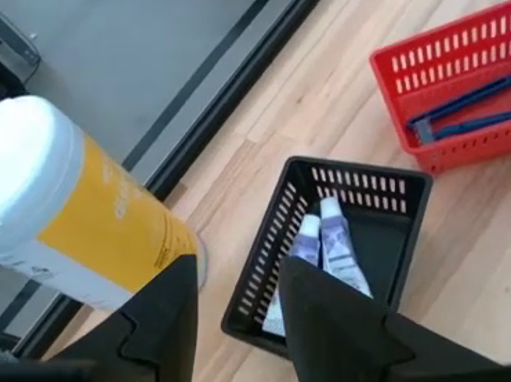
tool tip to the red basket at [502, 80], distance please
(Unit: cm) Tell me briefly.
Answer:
Looks like 37.0 centimetres.
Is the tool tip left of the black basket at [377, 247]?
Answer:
yes
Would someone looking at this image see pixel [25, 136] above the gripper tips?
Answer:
Yes.
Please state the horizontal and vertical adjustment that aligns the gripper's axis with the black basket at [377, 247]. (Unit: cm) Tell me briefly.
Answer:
You'd move 13.2 centimetres to the right and 10.1 centimetres down.
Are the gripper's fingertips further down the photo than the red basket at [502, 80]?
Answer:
Yes.
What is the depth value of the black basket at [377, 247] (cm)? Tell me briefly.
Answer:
About 35.8 centimetres from the camera.
